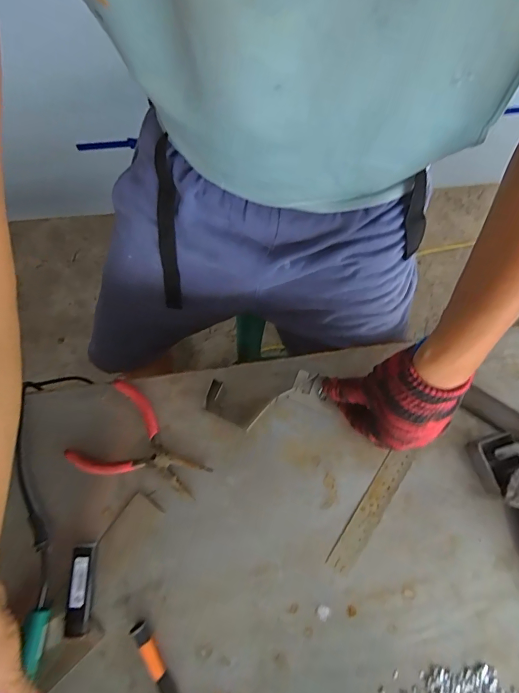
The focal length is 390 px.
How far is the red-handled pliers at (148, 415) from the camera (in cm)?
42.8
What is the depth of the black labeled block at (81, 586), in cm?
39.4
